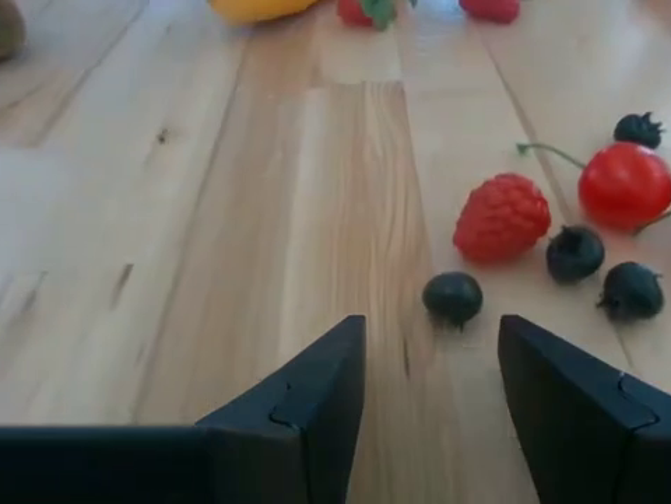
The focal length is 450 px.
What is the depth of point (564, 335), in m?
0.12
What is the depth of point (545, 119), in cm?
17.9
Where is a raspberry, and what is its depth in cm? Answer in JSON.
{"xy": [505, 214], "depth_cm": 12.1}
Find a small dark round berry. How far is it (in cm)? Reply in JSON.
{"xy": [573, 254], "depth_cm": 12.1}
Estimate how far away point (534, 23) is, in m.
0.24
